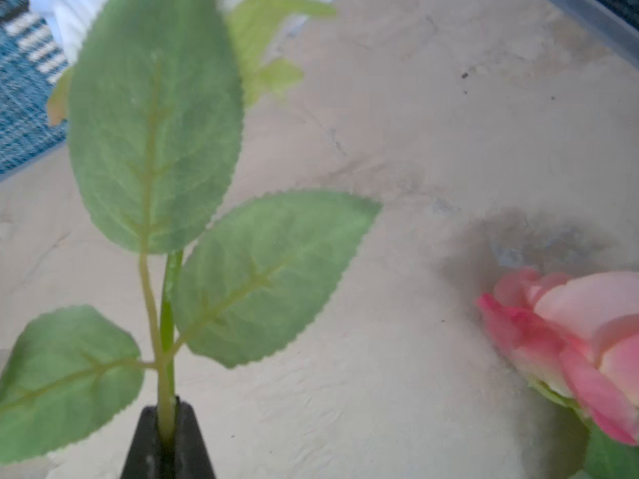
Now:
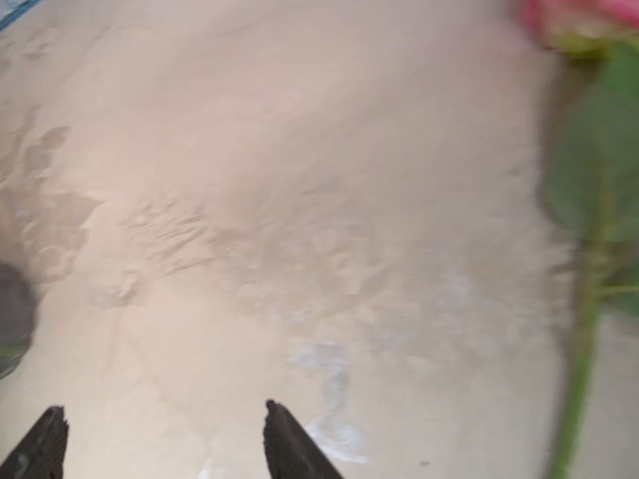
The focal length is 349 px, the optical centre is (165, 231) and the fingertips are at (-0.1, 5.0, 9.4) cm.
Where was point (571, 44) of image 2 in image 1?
[541, 388]
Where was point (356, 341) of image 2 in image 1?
out of view
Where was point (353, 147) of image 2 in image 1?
[339, 446]
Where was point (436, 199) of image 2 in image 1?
out of view
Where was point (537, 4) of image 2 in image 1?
[503, 340]
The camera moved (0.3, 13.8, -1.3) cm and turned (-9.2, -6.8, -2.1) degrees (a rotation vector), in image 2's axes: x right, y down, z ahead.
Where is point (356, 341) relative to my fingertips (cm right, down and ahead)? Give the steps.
In image 1: out of view, so can't triangulate
Estimated depth ≈ 19.4 cm
Right of the camera ≈ 10.6 cm
Down from the camera ≈ 5.7 cm
Offset = (right, down, depth) - fingertips = (10.6, 5.7, 19.4) - (-0.1, 5.0, 9.4) = (10.7, 0.7, 10.0) cm
Between the fingers? no
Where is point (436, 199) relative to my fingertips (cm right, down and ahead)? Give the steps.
In image 1: out of view, so can't triangulate
Estimated depth ≈ 19.2 cm
Right of the camera = (x - centre x) * depth / focal length = (436 - 165) * 19.2 / 349 = 14.9 cm
Down from the camera = (y - centre y) * depth / focal length = (199 - 231) * 19.2 / 349 = -1.8 cm
Offset = (right, down, depth) - fingertips = (14.9, -1.8, 19.2) - (-0.1, 5.0, 9.4) = (15.0, -6.8, 9.8) cm
Between the fingers? no
